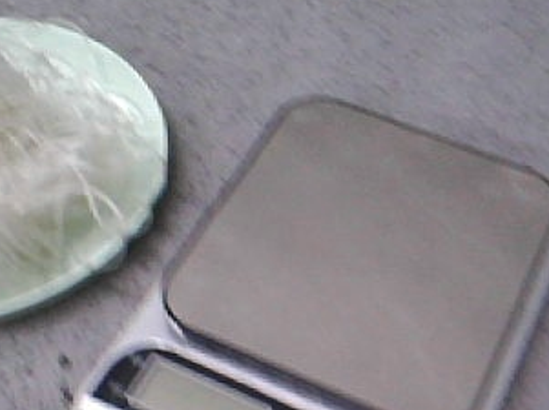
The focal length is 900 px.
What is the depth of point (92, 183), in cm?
38.9
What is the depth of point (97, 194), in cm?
39.0
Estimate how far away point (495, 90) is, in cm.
48.1
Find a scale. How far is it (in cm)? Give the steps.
Location: (305, 381)
Edges: (181, 249), (501, 405)
Size in pixels = √((501 - 181)² + (405 - 249)²) = 356 px
Real size ≈ 14.2 cm
Distance = focal length × real size / size in pixels = 900 × 14.2 / 356 = 35.9 cm
